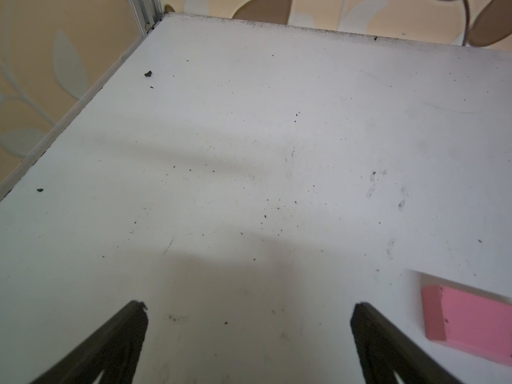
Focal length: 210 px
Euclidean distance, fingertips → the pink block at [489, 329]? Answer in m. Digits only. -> 0.136
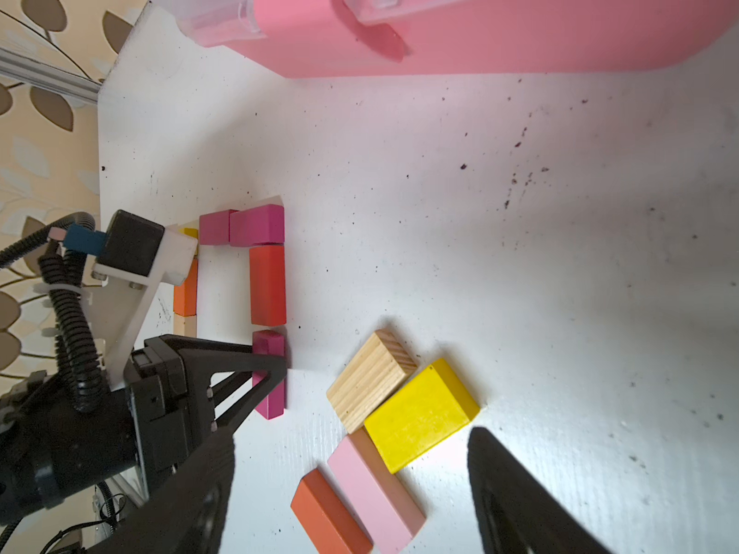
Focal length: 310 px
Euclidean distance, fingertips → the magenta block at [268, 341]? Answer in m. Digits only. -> 0.159
